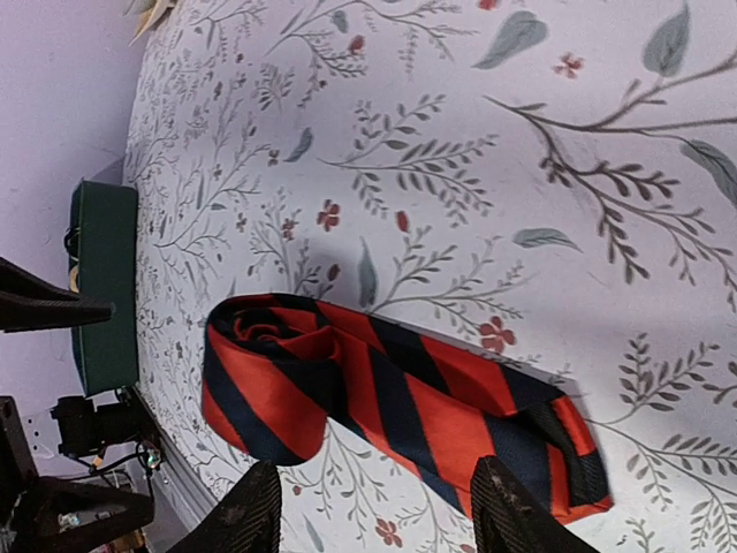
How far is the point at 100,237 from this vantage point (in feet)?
1.428

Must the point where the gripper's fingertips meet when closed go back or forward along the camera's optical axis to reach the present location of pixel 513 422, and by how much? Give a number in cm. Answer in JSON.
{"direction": "forward", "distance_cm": 3.3}

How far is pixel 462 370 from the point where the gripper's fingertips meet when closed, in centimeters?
6.0

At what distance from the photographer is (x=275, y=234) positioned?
0.762 ft

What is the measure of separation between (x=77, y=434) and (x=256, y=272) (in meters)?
0.418

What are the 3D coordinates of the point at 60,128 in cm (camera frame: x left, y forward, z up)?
(54.9, 51.3, 25.7)

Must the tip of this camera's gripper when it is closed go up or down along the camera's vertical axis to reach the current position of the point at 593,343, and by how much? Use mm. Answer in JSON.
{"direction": "up", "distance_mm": 29}

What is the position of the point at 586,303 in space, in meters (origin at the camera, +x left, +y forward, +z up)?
(-0.071, 0.115, -0.010)

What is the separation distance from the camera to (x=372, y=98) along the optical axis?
178mm

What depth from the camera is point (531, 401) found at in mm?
121

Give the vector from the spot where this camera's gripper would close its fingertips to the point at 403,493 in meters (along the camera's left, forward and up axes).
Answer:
(-0.014, 0.074, -0.053)

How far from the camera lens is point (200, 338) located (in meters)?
0.315

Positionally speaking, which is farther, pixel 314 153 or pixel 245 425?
pixel 314 153

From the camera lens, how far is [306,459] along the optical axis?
16.1 cm

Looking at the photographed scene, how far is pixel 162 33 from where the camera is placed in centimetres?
46.4

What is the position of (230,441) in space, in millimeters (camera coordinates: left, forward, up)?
(64, 163, -78)

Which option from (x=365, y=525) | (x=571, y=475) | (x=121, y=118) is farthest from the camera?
(x=121, y=118)

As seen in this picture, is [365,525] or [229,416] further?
[365,525]

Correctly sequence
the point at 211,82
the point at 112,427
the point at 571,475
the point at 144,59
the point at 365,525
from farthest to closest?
1. the point at 144,59
2. the point at 112,427
3. the point at 211,82
4. the point at 365,525
5. the point at 571,475

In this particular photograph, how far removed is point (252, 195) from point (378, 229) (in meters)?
0.116

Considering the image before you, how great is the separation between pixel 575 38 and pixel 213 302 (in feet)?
0.960

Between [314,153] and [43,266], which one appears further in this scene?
[43,266]

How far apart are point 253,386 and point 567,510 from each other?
0.416 ft

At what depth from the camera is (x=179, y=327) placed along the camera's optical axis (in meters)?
0.357

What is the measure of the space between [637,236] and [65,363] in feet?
2.778

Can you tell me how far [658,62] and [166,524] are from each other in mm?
759

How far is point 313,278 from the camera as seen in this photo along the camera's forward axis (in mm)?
208
